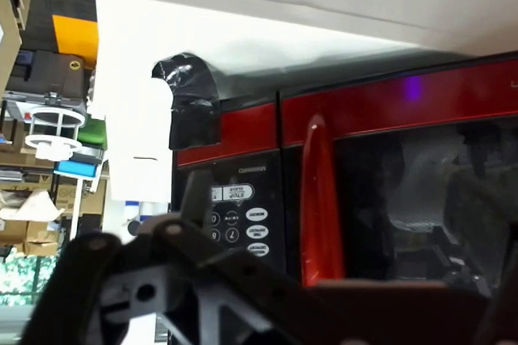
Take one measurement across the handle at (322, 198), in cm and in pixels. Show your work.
True size ≈ 2.5 cm
Edges: (299, 200), (337, 198)
Size in the image = √((337 − 299)² + (200 − 198)²) = 38 px
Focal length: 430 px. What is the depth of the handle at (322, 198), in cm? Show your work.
Depth = focal length × true size ÷ size in the image = 430 × 2.5 ÷ 38 = 28.3 cm
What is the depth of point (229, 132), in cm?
35.3
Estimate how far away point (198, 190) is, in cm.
13.8
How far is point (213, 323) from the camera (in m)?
0.098
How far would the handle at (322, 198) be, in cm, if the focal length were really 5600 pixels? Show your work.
Depth = focal length × true size ÷ size in the image = 5600 × 2.5 ÷ 38 = 368.4 cm
